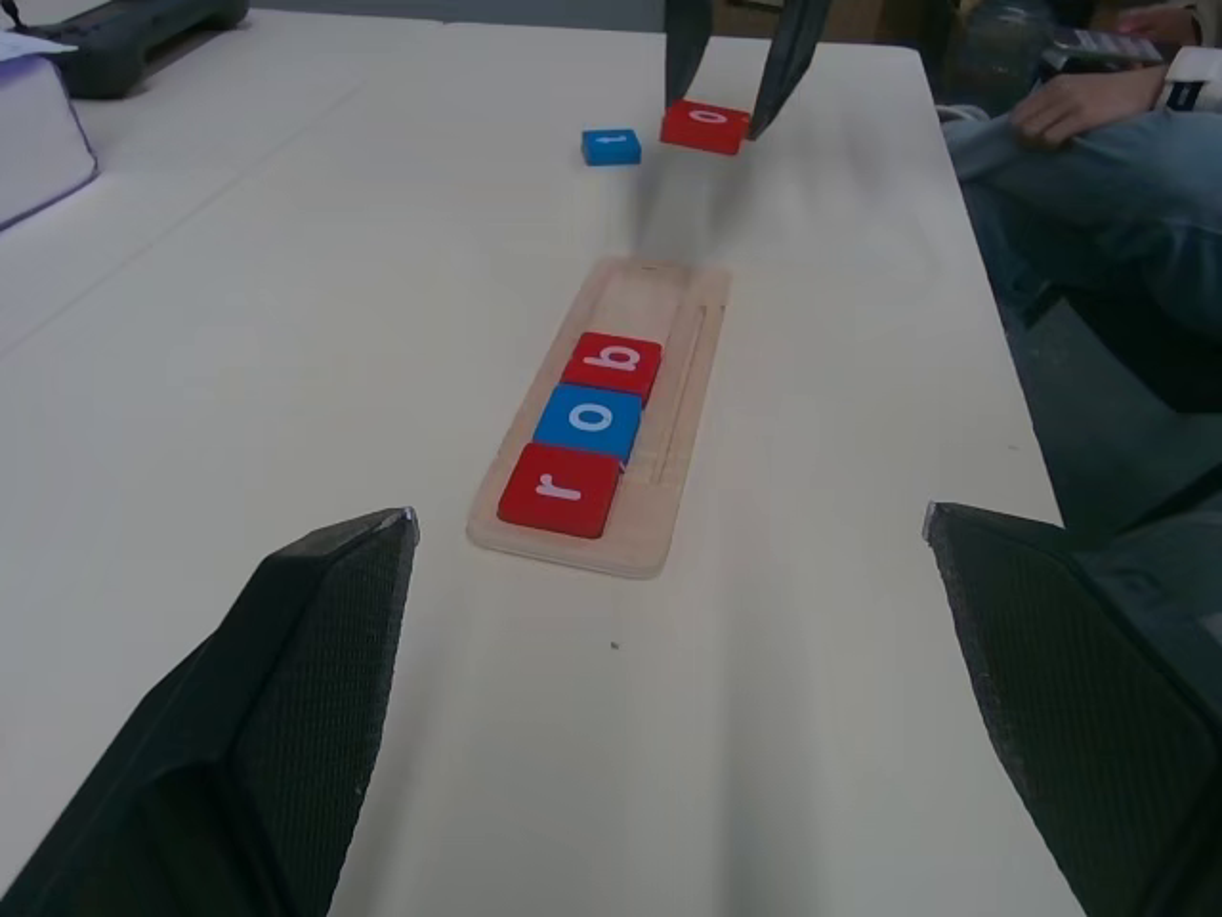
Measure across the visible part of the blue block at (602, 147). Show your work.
Real size ≈ 3.3 cm
Edge pixels: (581, 147), (640, 147)
Size in the image = 640 − 581 = 59 px
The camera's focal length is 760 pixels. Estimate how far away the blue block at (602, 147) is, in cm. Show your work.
Distance from the camera = focal length × real size ÷ size in the image = 760 × 3.3 ÷ 59 = 42.5 cm
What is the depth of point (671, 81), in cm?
31.7
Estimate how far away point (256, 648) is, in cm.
6.6
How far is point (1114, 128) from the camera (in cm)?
86.1
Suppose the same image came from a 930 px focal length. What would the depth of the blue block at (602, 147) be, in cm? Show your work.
Distance from the camera = focal length × real size ÷ size in the image = 930 × 3.3 ÷ 59 = 52.0 cm
